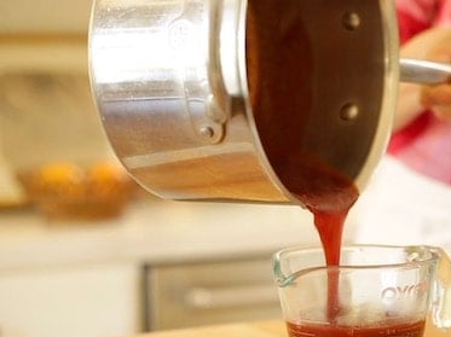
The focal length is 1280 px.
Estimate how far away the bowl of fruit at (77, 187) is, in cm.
210.0
